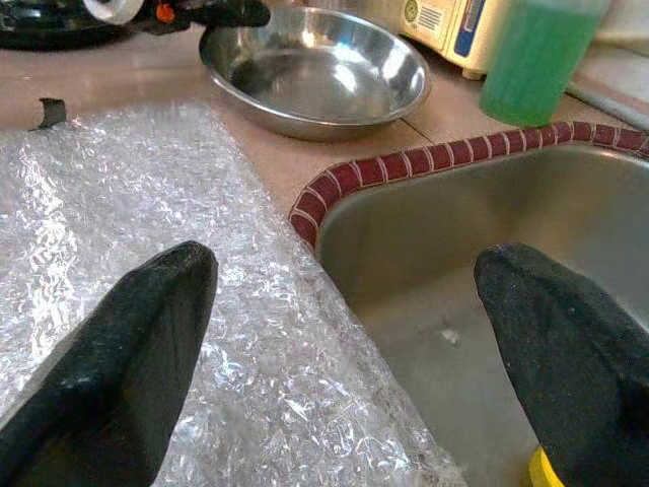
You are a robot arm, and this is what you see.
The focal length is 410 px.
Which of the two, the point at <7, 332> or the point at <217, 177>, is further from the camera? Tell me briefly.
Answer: Probably the point at <217, 177>.
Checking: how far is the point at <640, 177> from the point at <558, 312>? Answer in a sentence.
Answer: It's about 343 mm.
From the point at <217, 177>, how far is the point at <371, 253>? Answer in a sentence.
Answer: It's about 133 mm.
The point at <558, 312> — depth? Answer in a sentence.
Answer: Its depth is about 70 mm.
